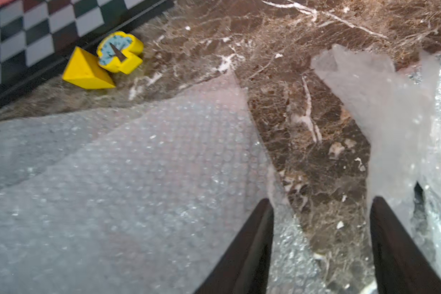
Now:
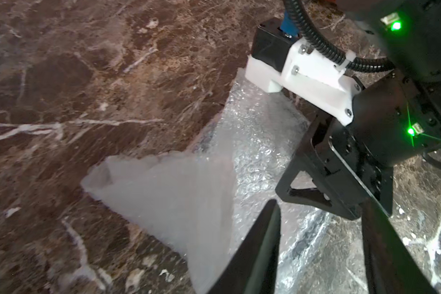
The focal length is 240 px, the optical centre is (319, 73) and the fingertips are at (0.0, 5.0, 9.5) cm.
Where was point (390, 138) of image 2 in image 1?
out of view
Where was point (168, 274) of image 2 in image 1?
[361, 163]
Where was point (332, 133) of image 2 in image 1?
out of view
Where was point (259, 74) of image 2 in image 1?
out of view
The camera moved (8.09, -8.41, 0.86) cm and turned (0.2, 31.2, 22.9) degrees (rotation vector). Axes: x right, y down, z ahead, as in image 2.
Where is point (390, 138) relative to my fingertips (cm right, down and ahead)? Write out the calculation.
Same point in image 1: out of view, so can't triangulate
Depth by eye ≈ 15.4 cm
Right of the camera ≈ 4.5 cm
Down from the camera ≈ 3.9 cm
Offset = (right, down, depth) − fingertips = (4.5, 3.9, 15.4) − (0.0, 5.0, 9.5) = (4.5, -1.1, 5.9) cm
Is that point where the fingertips would close? no
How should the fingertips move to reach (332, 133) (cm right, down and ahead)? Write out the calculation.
Same point in image 1: out of view, so can't triangulate
Depth by eye ≈ 15.4 cm
Right of the camera ≈ 0.8 cm
Down from the camera ≈ 3.6 cm
Offset = (right, down, depth) − fingertips = (0.8, 3.6, 15.4) − (0.0, 5.0, 9.5) = (0.8, -1.4, 5.9) cm
Is that point where the fingertips would close? no
